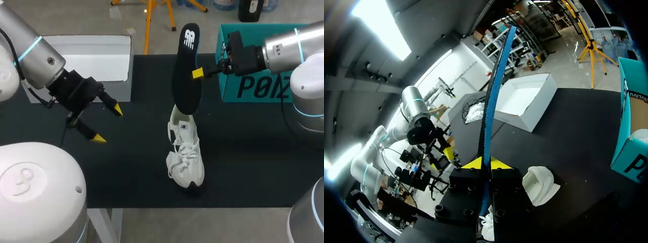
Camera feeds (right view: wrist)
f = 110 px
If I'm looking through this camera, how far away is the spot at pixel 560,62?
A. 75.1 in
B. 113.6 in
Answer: A. 75.1 in
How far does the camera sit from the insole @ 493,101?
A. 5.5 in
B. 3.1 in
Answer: B. 3.1 in
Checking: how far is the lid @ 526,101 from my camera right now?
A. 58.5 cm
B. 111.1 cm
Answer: A. 58.5 cm
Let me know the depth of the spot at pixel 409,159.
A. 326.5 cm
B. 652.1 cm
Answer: A. 326.5 cm
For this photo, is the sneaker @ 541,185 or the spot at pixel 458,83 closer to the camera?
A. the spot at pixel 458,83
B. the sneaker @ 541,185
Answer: B. the sneaker @ 541,185
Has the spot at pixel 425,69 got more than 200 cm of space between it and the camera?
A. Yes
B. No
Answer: A. Yes
